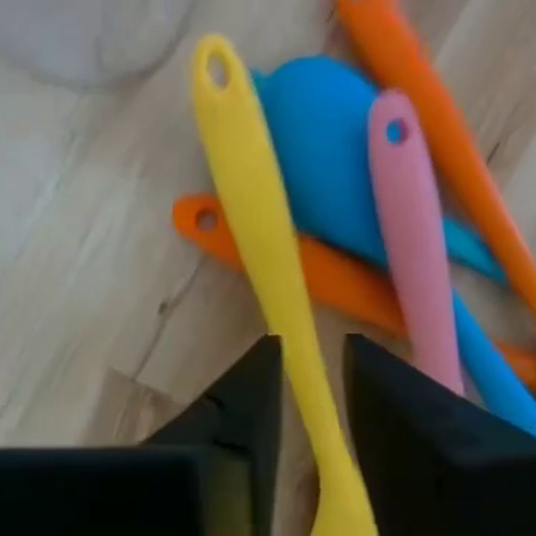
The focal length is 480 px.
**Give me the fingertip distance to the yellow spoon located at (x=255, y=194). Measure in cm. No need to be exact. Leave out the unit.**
5

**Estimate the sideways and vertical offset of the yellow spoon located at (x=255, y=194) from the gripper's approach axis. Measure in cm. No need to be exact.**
left 1 / up 3

